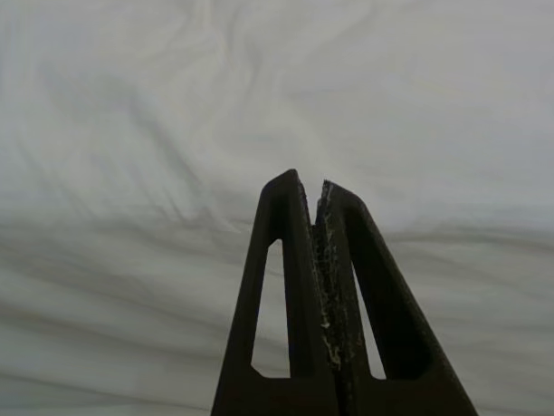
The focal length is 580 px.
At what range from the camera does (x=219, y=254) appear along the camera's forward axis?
32.5 cm

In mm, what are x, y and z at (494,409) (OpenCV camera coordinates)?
(151, 140, 404)

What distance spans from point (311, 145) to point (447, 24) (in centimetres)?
13.0

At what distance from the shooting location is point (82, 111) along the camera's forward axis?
12.53 inches

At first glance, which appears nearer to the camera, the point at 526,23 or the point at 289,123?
the point at 289,123

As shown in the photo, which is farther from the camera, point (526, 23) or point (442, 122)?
point (526, 23)

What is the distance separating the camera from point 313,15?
1.198 feet

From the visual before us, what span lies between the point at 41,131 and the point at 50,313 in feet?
0.374

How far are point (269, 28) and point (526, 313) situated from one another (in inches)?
9.08

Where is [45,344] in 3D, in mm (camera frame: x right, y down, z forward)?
(-158, 93, 397)

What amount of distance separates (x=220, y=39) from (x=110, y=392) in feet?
0.858

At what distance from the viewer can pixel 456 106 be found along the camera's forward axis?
13.06 inches

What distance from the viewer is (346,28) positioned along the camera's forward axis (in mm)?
359

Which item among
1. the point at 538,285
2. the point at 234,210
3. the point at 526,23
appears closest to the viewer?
the point at 234,210

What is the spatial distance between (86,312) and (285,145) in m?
0.160

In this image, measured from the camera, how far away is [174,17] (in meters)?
0.363

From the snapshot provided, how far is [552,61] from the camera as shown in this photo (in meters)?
0.357

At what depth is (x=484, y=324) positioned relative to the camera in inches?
14.09

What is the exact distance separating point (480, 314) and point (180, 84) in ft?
0.727

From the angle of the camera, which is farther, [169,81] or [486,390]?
[486,390]

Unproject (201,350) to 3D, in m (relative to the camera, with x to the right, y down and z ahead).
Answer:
(-0.049, 0.092, 0.377)

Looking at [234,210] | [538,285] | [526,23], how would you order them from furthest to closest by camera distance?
[526,23], [538,285], [234,210]

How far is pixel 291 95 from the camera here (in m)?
0.327
